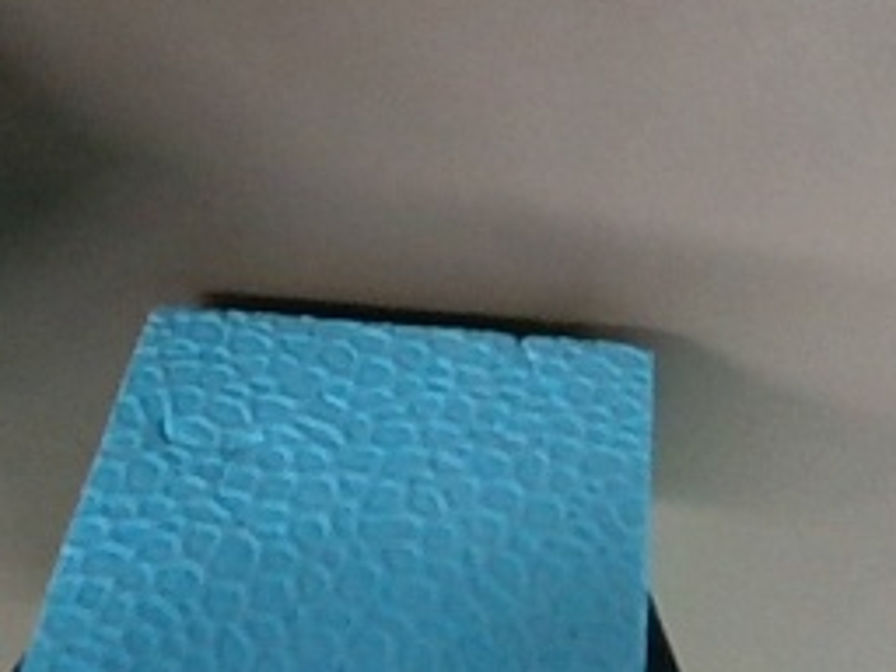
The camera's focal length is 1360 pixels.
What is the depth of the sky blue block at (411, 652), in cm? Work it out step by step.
Real size ~ 5.6 cm
Endpoints: (32, 644), (641, 657)
Size in the image = sqrt((641 - 32)**2 + (657 - 644)**2) = 609 px
Depth = focal length * real size / size in the image = 1360 * 5.6 / 609 = 12.5 cm
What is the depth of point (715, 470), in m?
0.17
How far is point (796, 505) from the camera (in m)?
0.17
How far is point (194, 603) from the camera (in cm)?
12.7
